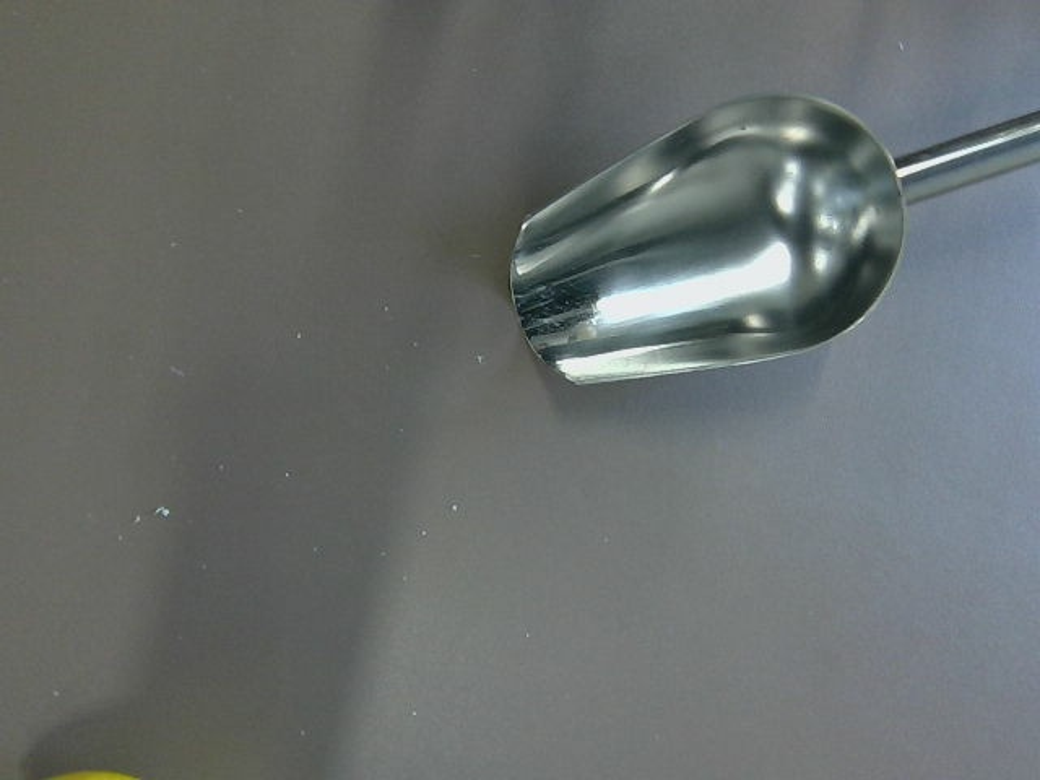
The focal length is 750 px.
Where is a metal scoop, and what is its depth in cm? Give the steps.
Position in the image: (715, 244)
Edges: (760, 98), (796, 351)
Size in the image = √((796 − 760)² + (351 − 98)²) = 256 px
Physical size ≈ 9.7 cm
Depth = focal length × physical size ÷ size in the image = 750 × 9.7 ÷ 256 = 28.4 cm
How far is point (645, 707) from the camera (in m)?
0.32
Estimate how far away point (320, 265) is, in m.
0.31
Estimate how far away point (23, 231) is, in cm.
30.8
